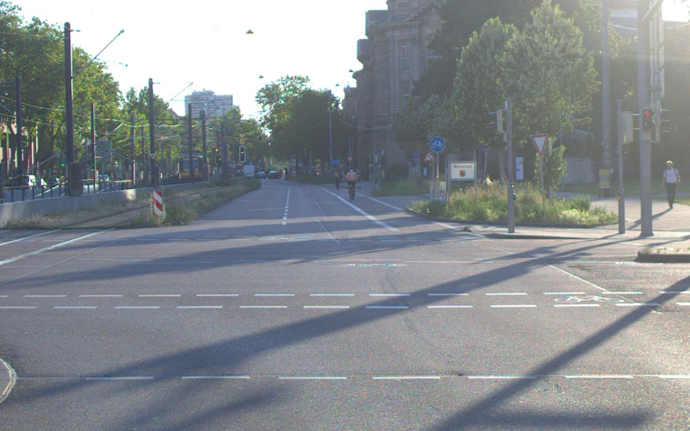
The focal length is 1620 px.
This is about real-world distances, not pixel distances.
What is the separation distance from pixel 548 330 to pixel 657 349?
1942mm

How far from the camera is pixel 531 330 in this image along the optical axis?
1568cm

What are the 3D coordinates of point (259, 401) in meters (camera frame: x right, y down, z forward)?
(-0.57, 1.23, 10.77)

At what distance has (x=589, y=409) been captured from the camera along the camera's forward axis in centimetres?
1053

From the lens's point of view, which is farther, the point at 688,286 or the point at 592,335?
the point at 688,286

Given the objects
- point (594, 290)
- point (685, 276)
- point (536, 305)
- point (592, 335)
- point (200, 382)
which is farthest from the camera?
point (685, 276)

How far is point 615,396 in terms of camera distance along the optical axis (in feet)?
36.6

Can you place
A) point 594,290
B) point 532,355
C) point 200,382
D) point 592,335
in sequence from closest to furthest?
1. point 200,382
2. point 532,355
3. point 592,335
4. point 594,290

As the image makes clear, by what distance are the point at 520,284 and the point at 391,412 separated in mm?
11627

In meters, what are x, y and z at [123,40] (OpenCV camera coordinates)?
(-8.34, -6.57, 60.97)

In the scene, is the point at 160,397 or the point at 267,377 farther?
the point at 267,377

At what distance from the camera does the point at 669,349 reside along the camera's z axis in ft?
46.5

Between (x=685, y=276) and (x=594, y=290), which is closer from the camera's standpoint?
(x=594, y=290)

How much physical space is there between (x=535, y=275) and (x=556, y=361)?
1041 cm

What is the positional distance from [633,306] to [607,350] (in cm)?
442

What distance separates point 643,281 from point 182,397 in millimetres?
12432

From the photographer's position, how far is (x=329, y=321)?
16.6 metres

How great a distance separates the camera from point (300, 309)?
713 inches

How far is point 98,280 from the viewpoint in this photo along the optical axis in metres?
22.6

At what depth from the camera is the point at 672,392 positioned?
448 inches

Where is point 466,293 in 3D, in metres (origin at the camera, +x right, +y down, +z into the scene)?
(1.50, 0.96, 20.09)

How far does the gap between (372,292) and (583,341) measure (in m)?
6.09

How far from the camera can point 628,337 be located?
15.0 metres
